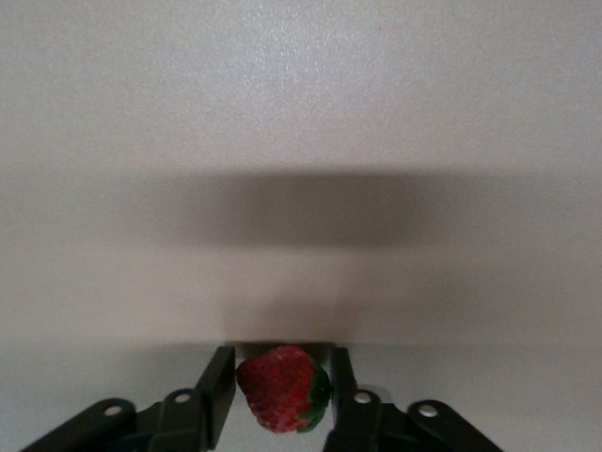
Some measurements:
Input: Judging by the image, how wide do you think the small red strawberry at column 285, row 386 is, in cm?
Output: 3.2 cm
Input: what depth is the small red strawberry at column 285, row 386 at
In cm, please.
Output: 13.6 cm
